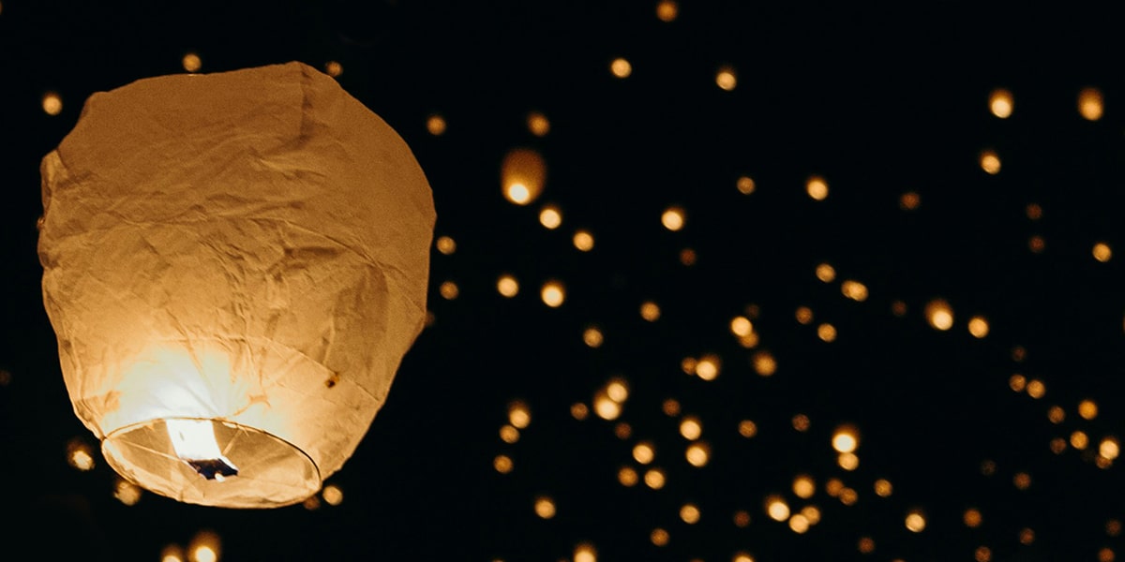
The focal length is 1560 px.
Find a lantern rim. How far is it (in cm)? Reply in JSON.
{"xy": [189, 481], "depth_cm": 284.8}
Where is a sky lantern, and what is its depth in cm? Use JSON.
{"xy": [232, 279], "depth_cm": 246.0}
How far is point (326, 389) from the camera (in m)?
2.560
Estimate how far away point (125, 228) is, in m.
2.497
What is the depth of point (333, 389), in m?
2.572
